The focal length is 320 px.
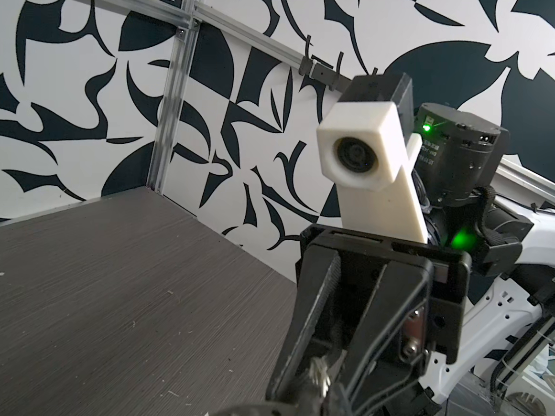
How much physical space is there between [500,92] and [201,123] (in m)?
0.701

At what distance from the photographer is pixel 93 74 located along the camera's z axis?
28.10 inches

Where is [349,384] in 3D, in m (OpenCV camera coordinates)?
(0.029, 0.065, 0.121)

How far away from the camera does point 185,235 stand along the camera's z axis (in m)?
0.815

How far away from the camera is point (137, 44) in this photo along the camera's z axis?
0.763 metres

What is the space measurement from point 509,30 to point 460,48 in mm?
85

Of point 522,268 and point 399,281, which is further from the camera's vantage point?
point 522,268

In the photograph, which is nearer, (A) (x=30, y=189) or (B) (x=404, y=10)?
(B) (x=404, y=10)

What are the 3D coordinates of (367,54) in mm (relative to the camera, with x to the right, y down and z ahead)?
(194, -302, 670)

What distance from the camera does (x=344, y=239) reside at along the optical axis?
0.188 m

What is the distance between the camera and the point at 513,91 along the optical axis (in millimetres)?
563

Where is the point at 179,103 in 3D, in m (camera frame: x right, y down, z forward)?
(-0.249, -0.258, 0.905)

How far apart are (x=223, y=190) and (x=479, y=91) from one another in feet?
2.143

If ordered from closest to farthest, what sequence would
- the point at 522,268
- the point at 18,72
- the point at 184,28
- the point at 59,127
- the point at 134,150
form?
the point at 522,268 → the point at 18,72 → the point at 59,127 → the point at 184,28 → the point at 134,150

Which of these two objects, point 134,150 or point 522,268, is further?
point 134,150

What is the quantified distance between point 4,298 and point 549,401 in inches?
41.68

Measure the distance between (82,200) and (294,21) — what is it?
622mm

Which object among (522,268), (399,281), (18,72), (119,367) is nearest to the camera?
(399,281)

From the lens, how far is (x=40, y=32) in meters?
0.606

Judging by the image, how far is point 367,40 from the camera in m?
0.664

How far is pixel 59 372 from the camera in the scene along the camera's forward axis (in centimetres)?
46.4

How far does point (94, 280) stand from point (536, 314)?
70.5 centimetres

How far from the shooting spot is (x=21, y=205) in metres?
0.708
